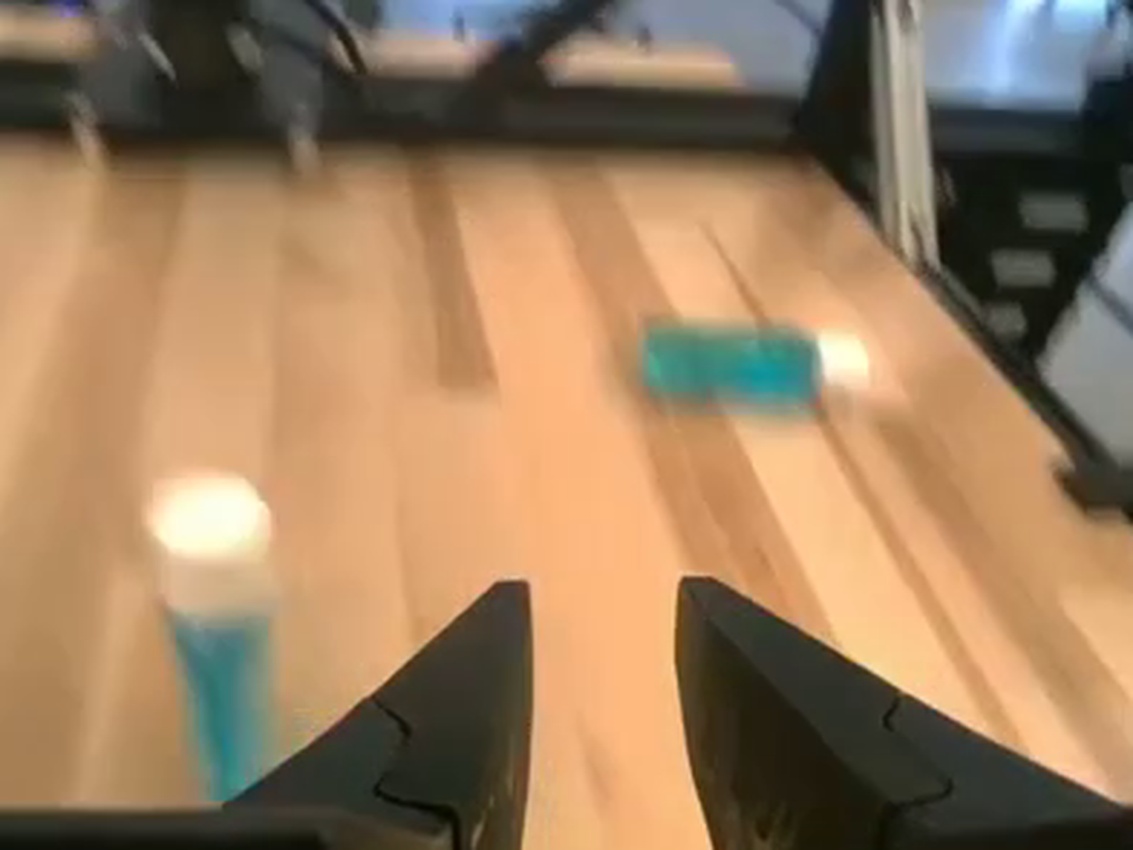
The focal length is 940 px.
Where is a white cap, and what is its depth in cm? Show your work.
Location: (211, 517)
Opposite edges: (154, 544), (269, 544)
Span in pixels = 269 - 154 = 115 px
True span: about 2.2 cm
Distance = focal length * true span / span in pixels = 940 * 2.2 / 115 = 18.0 cm
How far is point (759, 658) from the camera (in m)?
0.08
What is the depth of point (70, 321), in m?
0.37
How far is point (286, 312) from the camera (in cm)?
39.3
